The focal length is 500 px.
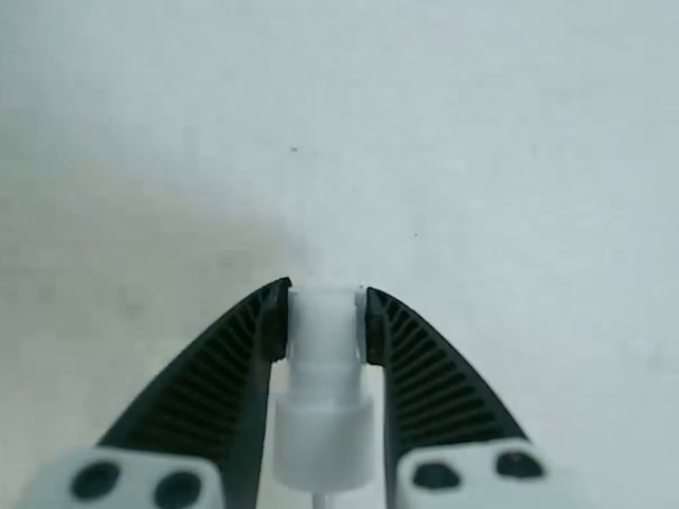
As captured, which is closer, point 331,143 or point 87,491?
point 87,491

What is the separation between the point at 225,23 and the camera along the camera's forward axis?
0.156 metres

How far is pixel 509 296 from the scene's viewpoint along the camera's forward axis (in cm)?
17.8

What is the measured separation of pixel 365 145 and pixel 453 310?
65 millimetres

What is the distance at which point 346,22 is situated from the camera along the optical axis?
160 mm

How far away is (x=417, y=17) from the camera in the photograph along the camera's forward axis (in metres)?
0.160

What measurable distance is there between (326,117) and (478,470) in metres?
0.119

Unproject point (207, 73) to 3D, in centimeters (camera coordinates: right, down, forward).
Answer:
(-4.1, -5.7, 15.9)

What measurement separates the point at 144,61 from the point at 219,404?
11.1 cm

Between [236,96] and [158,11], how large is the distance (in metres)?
0.033

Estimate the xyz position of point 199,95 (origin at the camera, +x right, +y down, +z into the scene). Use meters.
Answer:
(-0.044, -0.050, 0.159)

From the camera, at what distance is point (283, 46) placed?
6.30 inches

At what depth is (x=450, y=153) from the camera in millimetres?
168

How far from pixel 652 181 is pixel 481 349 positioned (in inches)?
3.33

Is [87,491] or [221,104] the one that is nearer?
[87,491]

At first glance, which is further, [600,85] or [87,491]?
[600,85]

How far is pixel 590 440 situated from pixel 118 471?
17.4 centimetres

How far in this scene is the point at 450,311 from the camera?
177mm

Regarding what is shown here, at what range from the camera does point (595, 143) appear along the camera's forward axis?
172mm

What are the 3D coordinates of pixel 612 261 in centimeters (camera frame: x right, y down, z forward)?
(9.8, 0.3, 18.0)

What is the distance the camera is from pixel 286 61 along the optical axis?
0.528ft
